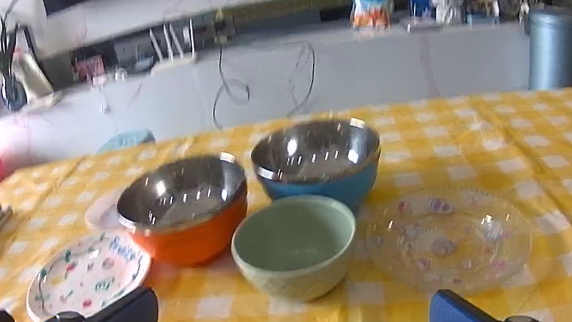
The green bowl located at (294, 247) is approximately ten centimetres in width.
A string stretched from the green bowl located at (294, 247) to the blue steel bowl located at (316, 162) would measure eleven centimetres.
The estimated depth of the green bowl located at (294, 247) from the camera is thirty-six centimetres.
